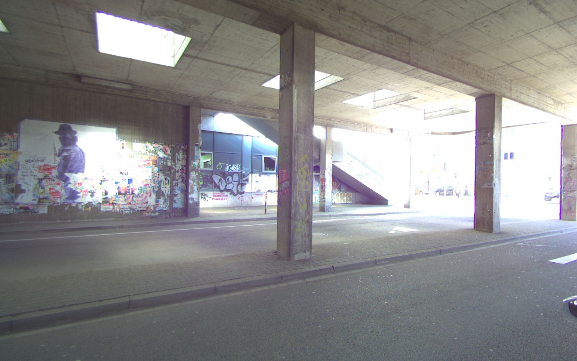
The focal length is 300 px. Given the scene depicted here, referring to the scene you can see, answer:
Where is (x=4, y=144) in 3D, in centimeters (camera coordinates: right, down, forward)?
(-913, -116, 943)

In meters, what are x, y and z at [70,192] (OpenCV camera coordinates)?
(-7.69, 0.33, 10.33)

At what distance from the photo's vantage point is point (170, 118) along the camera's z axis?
39.4 ft

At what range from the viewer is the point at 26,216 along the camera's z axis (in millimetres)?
9721

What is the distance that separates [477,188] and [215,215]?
31.1 feet

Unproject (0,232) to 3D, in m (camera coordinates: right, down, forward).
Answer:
(-8.31, 1.35, 8.47)

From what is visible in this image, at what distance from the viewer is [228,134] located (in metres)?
16.9

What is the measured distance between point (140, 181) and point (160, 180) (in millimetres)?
715

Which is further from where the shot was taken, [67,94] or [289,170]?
[67,94]

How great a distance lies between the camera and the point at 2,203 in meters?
9.43

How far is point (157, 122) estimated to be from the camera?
38.7 feet

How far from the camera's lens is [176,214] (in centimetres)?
1209

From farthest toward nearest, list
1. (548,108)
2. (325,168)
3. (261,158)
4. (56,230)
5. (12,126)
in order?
(261,158) > (325,168) > (548,108) > (12,126) > (56,230)

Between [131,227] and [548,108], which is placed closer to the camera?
[131,227]

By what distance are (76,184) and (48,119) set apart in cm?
224

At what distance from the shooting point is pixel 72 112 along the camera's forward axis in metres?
10.3

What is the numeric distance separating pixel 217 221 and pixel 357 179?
11335 millimetres

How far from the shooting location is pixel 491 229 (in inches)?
352

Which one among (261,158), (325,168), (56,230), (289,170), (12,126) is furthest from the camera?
(261,158)

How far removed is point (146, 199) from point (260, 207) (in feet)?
20.4

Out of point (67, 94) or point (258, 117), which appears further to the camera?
point (258, 117)

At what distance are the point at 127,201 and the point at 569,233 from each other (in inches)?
591

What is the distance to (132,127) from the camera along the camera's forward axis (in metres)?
11.3
